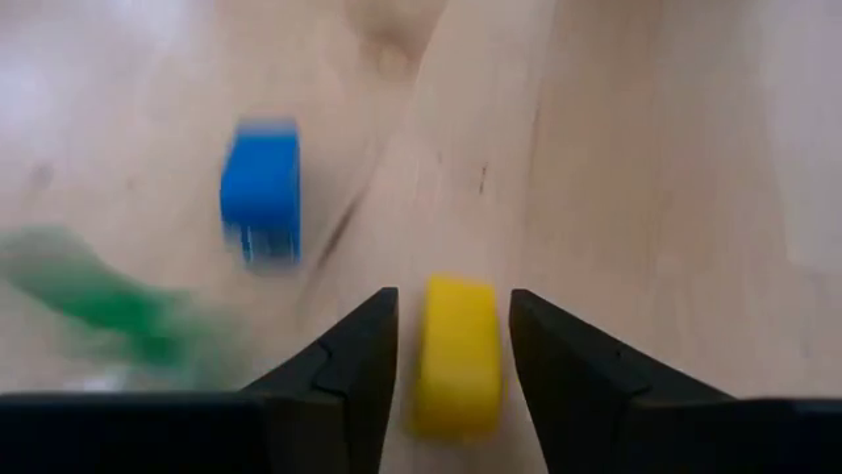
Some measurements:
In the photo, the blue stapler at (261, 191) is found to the left of the gripper.
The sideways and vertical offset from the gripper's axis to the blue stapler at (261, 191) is 51 mm left and 28 mm up.
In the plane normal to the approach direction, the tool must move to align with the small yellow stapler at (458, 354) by 2 mm left and 1 mm down.
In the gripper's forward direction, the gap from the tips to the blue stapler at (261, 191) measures 10 mm.
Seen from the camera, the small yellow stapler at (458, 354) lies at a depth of 94 mm.
